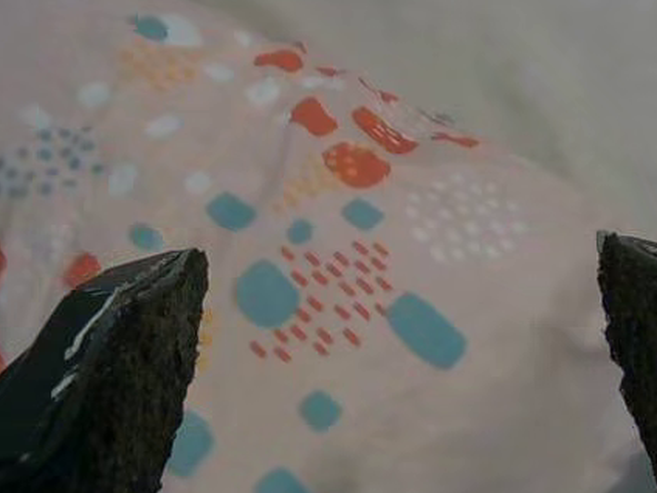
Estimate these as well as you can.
measured depth of pixel (72,358):
70 millimeters
measured depth of pixel (645,163):
455 millimeters
measured depth of pixel (332,447):
266 millimeters
measured depth of pixel (451,323):
288 millimeters
measured depth of pixel (99,299):
80 millimeters
measured depth of pixel (39,68):
396 millimeters
distance camera to pixel (456,268):
299 millimeters
